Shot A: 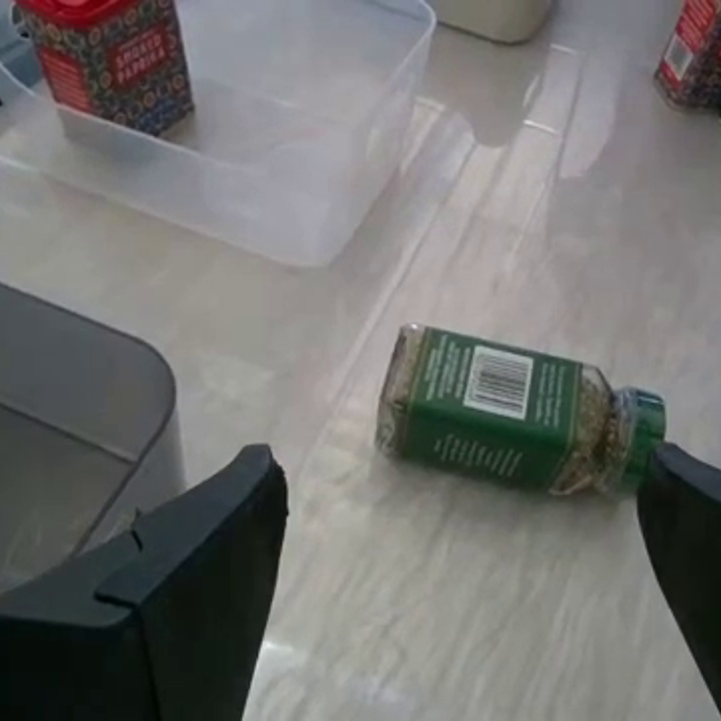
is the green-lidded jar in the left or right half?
right
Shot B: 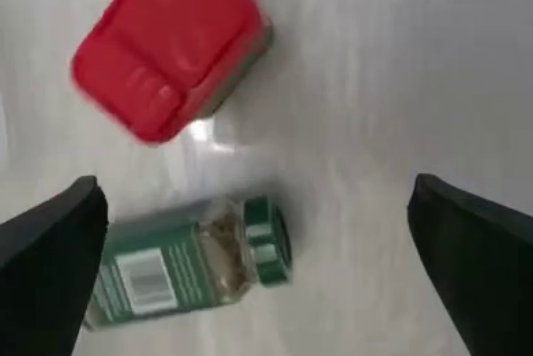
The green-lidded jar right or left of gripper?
left
